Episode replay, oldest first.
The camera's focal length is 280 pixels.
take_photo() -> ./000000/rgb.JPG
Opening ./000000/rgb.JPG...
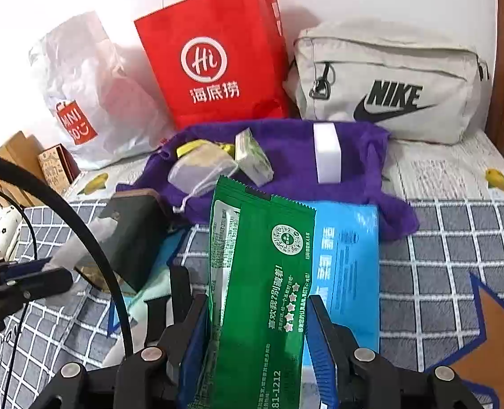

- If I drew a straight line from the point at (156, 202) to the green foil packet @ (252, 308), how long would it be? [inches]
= 10.1
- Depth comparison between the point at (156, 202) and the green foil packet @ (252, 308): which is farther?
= point at (156, 202)
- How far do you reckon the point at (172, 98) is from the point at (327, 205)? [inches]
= 15.5
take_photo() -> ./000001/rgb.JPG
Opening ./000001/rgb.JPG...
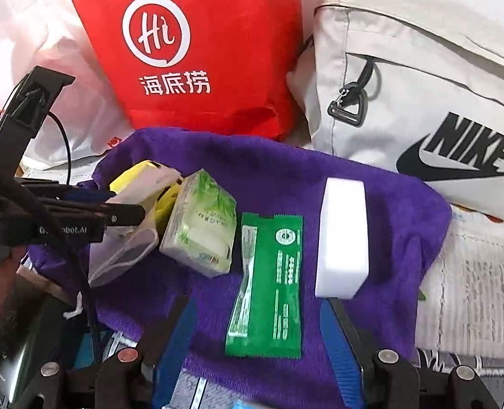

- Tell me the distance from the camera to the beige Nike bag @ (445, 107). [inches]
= 7.1
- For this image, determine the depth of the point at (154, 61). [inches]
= 10.1
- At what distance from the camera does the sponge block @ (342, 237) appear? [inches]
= 6.9
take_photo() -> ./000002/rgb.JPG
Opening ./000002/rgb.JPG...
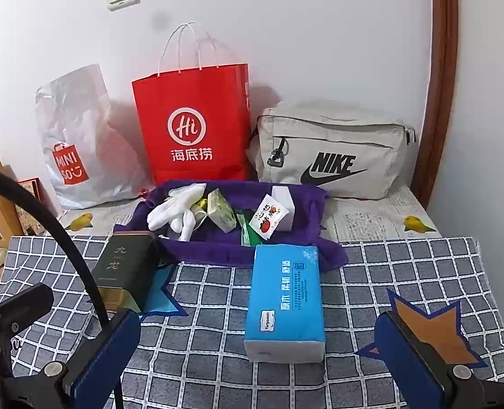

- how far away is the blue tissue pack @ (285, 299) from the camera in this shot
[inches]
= 11.9
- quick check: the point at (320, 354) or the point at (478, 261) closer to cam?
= point at (320, 354)
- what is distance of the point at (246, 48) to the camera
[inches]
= 23.2
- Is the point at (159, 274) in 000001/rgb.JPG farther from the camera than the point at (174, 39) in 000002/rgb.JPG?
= No
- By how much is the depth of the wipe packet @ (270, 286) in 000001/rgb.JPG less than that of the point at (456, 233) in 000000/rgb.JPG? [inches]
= 1.7
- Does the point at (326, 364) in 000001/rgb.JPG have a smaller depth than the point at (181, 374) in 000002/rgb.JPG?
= Yes
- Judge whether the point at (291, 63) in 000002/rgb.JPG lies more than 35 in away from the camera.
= No
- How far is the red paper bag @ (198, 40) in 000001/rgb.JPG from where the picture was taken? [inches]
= 8.8
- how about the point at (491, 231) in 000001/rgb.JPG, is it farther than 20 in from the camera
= No
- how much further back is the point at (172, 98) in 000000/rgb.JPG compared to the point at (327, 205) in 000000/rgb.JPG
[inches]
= 9.7
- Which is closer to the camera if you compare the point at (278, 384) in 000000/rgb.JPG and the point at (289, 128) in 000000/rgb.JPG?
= point at (278, 384) in 000000/rgb.JPG
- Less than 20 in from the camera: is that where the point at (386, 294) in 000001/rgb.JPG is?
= Yes
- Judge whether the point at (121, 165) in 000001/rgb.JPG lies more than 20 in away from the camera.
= No
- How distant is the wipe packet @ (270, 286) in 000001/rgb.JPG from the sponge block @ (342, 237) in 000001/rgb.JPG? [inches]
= 2.7
